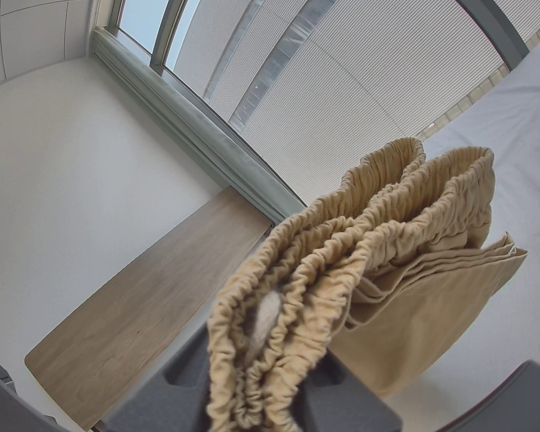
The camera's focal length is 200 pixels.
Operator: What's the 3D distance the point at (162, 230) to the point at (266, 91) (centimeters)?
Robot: 98.8
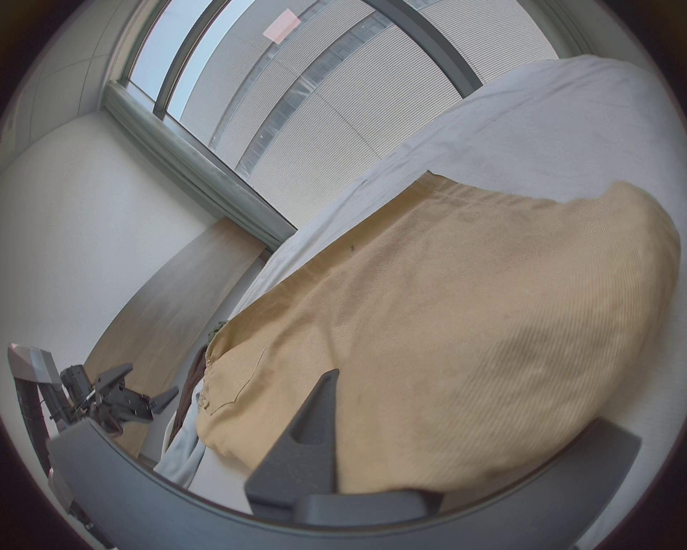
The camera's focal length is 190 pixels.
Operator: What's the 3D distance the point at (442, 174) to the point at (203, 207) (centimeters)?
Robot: 155.7
